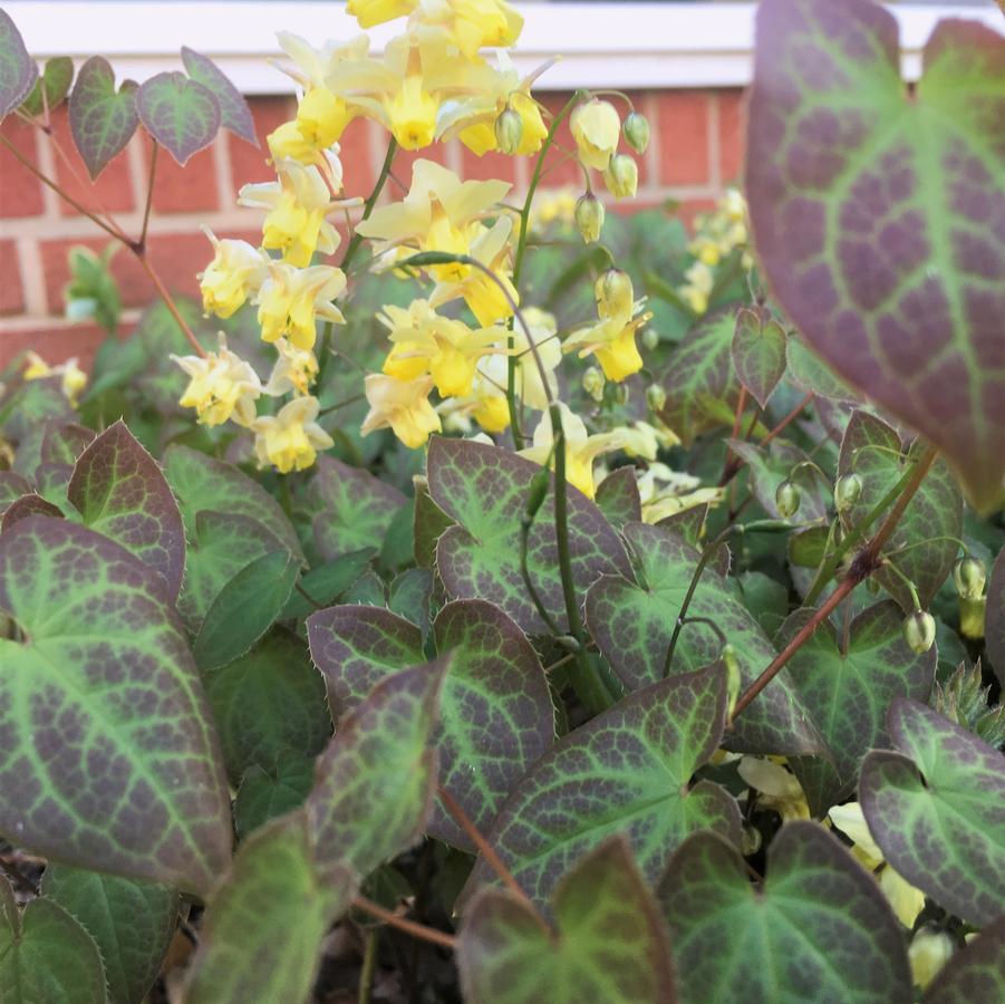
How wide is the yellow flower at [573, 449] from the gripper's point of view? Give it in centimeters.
1.9 centimeters
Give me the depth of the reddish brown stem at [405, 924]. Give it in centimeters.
37.1 centimeters
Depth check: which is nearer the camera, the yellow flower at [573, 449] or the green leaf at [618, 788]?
the green leaf
